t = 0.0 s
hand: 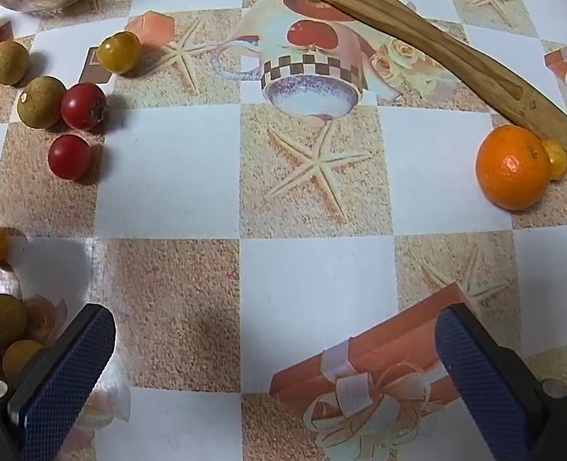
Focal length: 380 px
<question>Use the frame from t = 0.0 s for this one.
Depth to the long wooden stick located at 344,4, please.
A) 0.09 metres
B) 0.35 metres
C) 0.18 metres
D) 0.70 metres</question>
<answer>C</answer>
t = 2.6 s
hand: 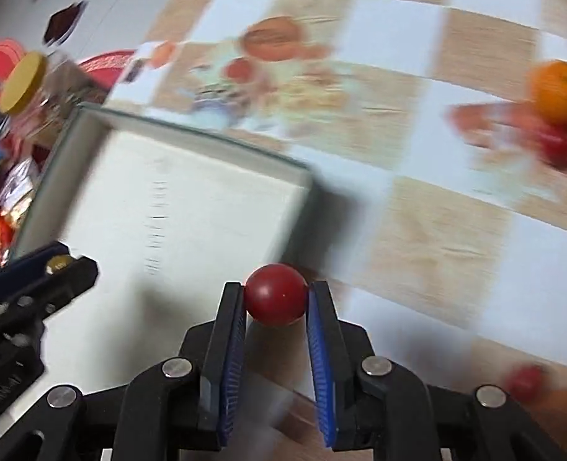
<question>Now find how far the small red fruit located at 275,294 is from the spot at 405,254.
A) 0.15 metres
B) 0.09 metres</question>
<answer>B</answer>
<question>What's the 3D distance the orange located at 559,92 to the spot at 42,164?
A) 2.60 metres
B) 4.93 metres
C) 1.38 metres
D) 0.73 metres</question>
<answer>D</answer>
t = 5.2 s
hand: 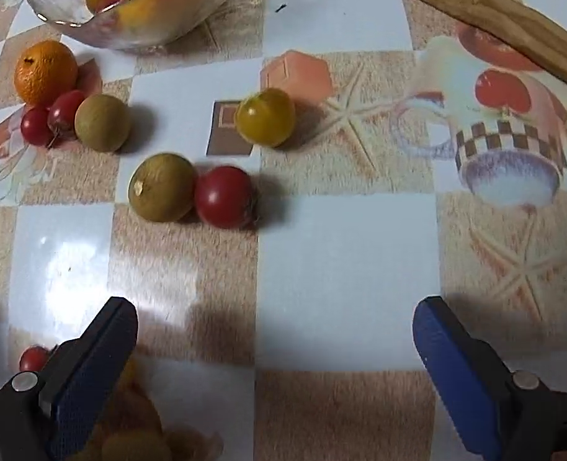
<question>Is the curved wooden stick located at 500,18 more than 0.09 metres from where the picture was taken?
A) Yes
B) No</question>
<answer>A</answer>
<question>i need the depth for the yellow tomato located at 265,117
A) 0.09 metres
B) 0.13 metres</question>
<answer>B</answer>
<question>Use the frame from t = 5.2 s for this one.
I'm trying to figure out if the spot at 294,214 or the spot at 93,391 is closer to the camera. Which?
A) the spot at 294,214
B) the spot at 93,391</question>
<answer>B</answer>
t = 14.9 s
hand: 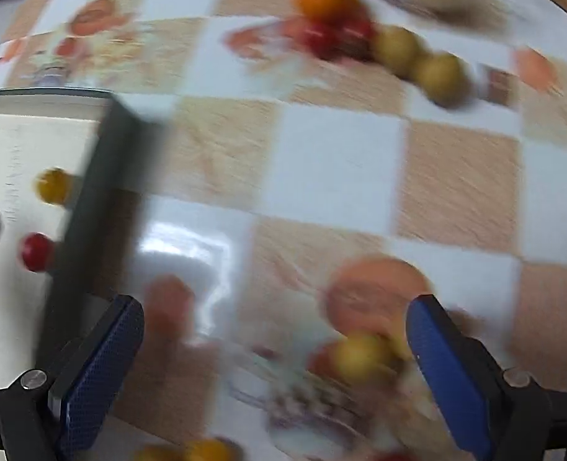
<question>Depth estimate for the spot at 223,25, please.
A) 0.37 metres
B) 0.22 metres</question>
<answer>B</answer>
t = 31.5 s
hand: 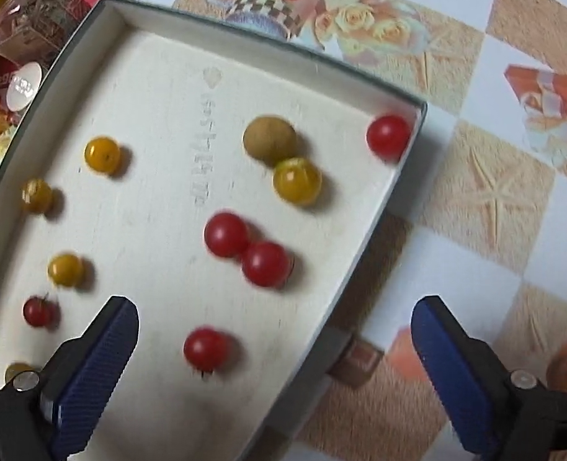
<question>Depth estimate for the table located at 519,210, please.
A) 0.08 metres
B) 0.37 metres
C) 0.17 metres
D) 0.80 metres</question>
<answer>C</answer>
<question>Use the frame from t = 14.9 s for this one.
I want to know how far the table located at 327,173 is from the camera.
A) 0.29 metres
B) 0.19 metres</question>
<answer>B</answer>
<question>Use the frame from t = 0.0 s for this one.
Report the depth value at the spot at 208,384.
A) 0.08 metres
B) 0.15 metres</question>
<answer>B</answer>
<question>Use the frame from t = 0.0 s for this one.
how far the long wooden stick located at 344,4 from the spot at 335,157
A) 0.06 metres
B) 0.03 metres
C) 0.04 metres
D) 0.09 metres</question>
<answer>D</answer>
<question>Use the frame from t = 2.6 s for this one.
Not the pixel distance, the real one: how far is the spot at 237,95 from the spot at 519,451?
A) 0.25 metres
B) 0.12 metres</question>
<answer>A</answer>
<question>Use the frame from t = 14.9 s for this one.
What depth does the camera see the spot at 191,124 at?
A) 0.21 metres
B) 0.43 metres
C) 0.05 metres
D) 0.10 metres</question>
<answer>A</answer>
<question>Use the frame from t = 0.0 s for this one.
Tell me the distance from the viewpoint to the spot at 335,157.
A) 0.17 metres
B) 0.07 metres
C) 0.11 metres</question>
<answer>A</answer>
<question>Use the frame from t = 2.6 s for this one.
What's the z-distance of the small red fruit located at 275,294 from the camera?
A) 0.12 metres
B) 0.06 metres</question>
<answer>A</answer>
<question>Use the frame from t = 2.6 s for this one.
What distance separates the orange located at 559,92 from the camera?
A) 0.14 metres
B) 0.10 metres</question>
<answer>A</answer>
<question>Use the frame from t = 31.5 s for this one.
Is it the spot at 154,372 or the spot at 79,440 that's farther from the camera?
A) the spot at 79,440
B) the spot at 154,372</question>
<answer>B</answer>
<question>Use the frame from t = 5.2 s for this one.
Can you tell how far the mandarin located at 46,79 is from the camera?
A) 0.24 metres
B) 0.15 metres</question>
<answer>B</answer>
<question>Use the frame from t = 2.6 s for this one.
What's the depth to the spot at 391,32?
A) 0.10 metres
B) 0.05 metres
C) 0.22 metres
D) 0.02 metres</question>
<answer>C</answer>
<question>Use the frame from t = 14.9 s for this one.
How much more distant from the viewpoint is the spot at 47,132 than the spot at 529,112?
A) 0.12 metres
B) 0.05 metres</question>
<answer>B</answer>
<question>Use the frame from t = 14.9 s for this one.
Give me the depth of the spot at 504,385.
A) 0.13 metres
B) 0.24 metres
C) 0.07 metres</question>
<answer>C</answer>
